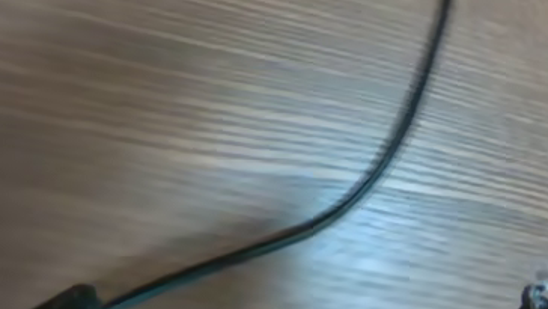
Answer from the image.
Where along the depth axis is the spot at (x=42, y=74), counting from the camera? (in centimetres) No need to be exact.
19
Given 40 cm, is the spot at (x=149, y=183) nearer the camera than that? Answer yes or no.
Yes
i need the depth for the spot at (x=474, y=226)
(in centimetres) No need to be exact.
21
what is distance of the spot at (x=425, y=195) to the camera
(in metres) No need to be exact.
0.20
